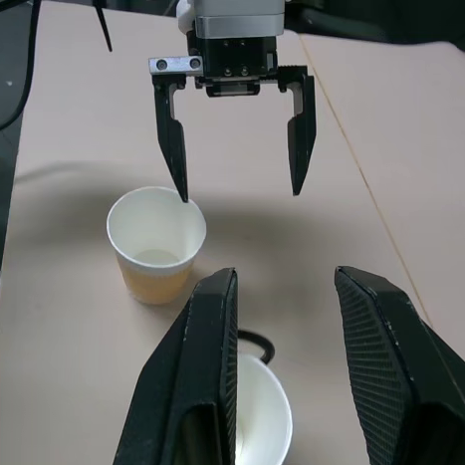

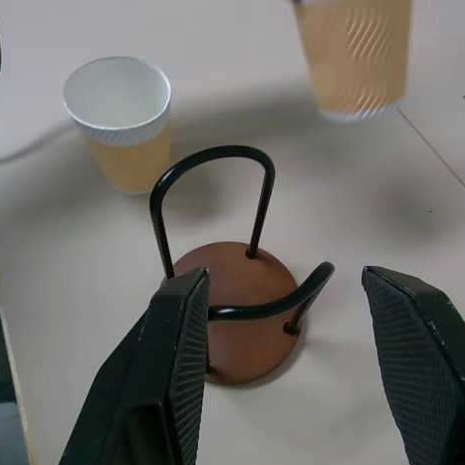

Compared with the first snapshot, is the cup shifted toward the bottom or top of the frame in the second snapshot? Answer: top
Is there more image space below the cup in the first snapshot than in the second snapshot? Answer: no
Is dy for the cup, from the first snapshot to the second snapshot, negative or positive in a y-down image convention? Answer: negative
